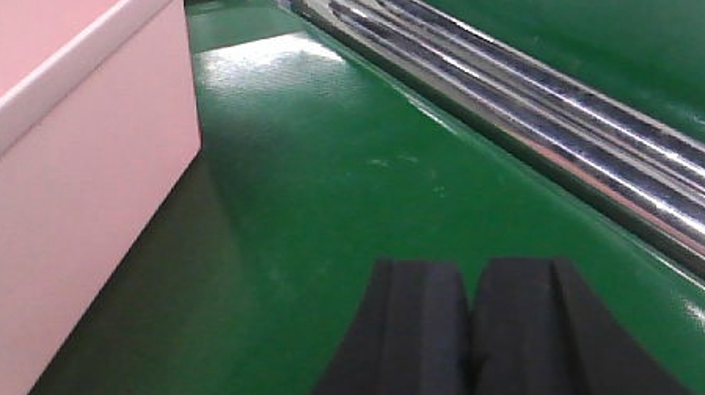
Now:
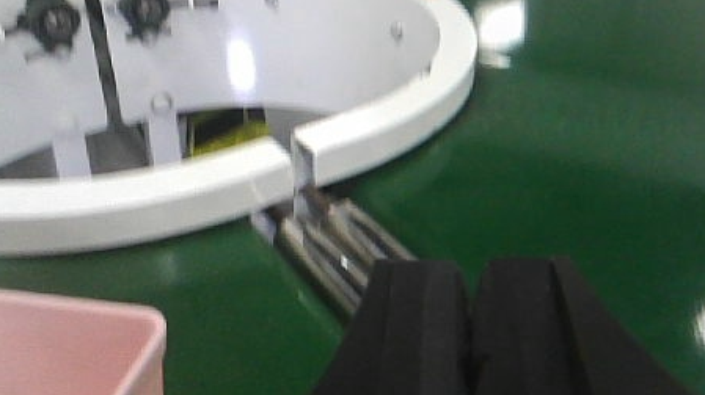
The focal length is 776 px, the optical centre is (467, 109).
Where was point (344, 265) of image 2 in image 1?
[362, 15]
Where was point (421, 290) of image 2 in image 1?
on the gripper
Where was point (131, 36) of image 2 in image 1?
out of view
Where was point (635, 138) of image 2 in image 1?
out of view
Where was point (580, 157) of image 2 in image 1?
out of view
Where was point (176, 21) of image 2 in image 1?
out of view
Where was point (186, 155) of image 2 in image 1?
hidden
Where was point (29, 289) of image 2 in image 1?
hidden
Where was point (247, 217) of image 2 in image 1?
out of view
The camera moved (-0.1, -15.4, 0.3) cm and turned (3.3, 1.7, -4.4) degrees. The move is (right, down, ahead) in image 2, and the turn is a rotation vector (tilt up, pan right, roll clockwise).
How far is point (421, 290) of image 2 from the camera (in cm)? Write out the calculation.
Same point in image 1: it moves with the camera, so can't triangulate
Depth by eye ≈ 11.0 cm
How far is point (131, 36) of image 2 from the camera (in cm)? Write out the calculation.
Same point in image 1: out of view, so can't triangulate
Depth by eye ≈ 102.1 cm
